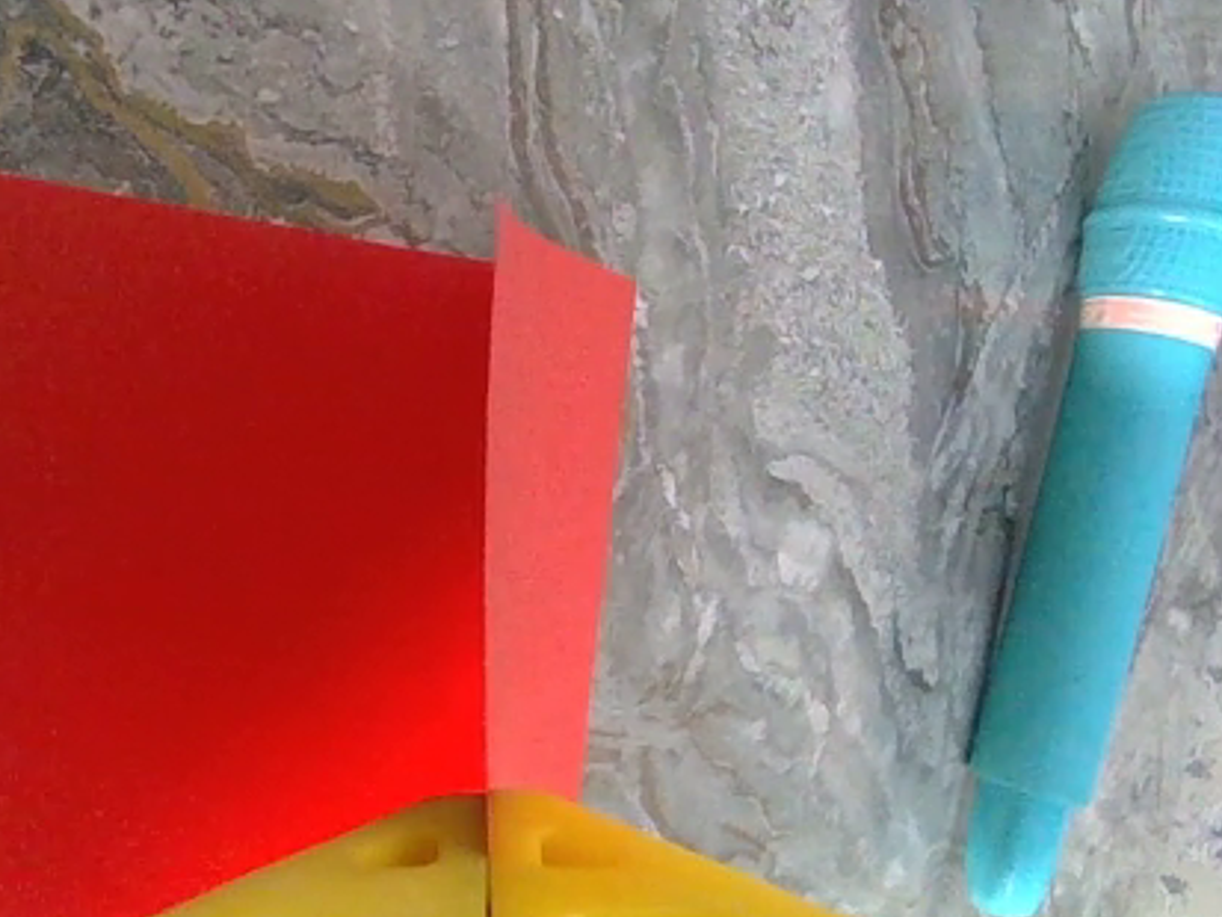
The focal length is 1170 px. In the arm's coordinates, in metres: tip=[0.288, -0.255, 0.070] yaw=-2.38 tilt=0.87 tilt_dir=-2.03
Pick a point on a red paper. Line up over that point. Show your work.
Red paper: pixel (220, 551)
Going straight down, the gripper lands at: (224, 731)
Offset right in the picture ≈ 0.002 m
Offset up in the picture ≈ 0.018 m
Picture right, in the arm's axes = (cos(yaw), sin(yaw)) = (cos(-2.38), sin(-2.38)) = (-0.724, -0.690)
Picture up, in the arm's axes = (-sin(yaw), cos(yaw)) = (0.690, -0.724)
Move = offset right × picture right + offset up × picture up = 0.002 × (-0.724, -0.690) + 0.018 × (0.690, -0.724) = (0.011, -0.014) m
Goal = tip + move = (0.288, -0.255) + (0.011, -0.014) = (0.299, -0.269) m
Distance to move = √(0.011² + (-0.014)²) = 0.018 m
Lined up to begin with (within 0.02 m)? 0.018 < 0.02, so yes
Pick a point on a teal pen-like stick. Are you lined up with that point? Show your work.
Teal pen-like stick: pixel (1179, 217)
Going straight down, the gripper lands at: (224, 731)
Offset right in the picture ≈ 0.303 m
Offset up in the picture ≈ 0.048 m
Picture right, in the arm's axes = (cos(yaw), sin(yaw)) = (cos(-2.38), sin(-2.38)) = (-0.724, -0.690)
Picture up, in the arm's axes = (-sin(yaw), cos(yaw)) = (0.690, -0.724)
Move = offset right × picture right + offset up × picture up = 0.303 × (-0.724, -0.690) + 0.048 × (0.690, -0.724) = (-0.186, -0.244) m
Goal = tip + move = (0.288, -0.255) + (-0.186, -0.244) = (0.102, -0.499) m
Distance to move = √((-0.186)² + (-0.244)²) = 0.307 m
Lined up (within 0.02 m)? 0.307 ≥ 0.02, so no
